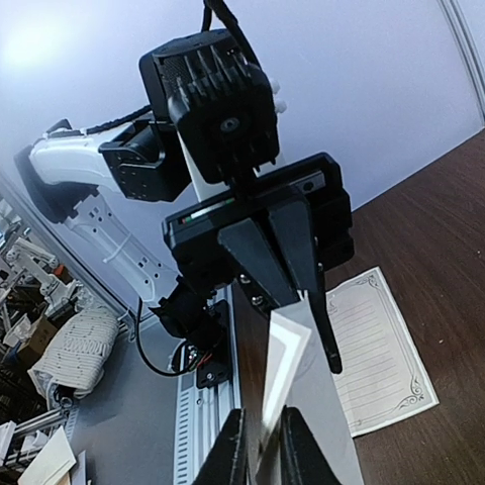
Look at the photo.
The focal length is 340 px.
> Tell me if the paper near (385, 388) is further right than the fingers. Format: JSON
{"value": true}
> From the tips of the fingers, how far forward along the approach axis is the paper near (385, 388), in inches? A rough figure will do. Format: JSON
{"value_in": 8}
